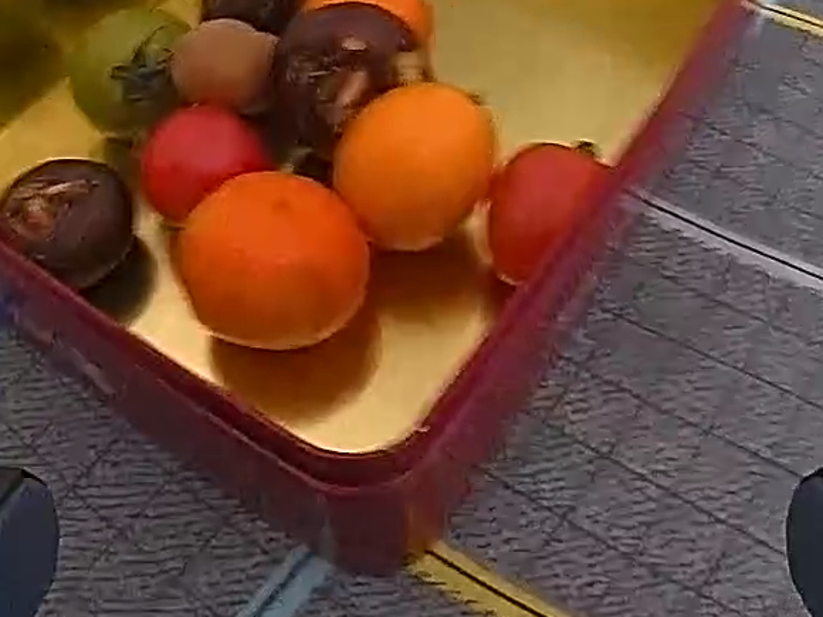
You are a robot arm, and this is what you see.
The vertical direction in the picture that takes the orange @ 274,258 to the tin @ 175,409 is down.
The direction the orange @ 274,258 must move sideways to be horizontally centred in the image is right.
